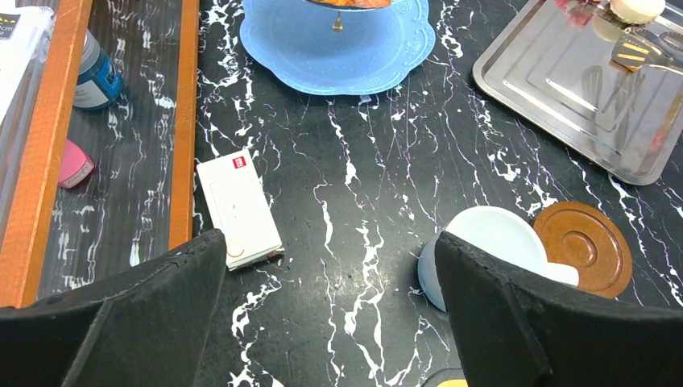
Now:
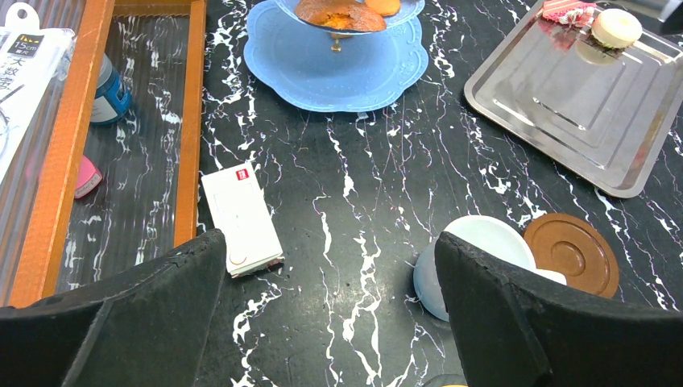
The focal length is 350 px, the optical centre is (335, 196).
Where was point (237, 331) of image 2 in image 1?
[236, 325]
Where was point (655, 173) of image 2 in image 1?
[673, 159]
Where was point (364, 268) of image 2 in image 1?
[366, 260]
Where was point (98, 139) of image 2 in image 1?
[89, 126]
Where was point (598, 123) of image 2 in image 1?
[614, 106]
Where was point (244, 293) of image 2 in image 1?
[243, 286]
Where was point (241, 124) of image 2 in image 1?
[238, 108]
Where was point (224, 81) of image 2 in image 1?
[220, 62]
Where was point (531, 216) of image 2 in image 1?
[541, 204]
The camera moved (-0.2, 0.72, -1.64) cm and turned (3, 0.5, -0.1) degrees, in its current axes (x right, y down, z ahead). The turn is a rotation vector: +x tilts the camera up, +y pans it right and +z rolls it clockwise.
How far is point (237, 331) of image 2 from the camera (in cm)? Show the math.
In image 1: (236, 325)
Lens distortion: small
Without the rotation = (236, 325) rotated by (-3, -0.5, 0.1) degrees = (230, 346)
Shift in y = 346 - 331 = 15 px
Pixels from centre = 346 - 196 = 150 px
Depth = (focal length × move down - pixels from centre × move ahead) / shift = (350 × 0.72 - 150 × (-1.64)) / 15 = (252 - (-246)) / 15 = 498 / 15 = 33.2 cm
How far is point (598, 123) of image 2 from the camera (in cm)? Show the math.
In image 1: (614, 106)
Lens distortion: small
Without the rotation = (614, 106) rotated by (-3, -0.5, 0.1) degrees = (606, 126)
Shift in x = 606 - 598 = 8 px, too small to triangulate
Depth ≈ 48.6 cm
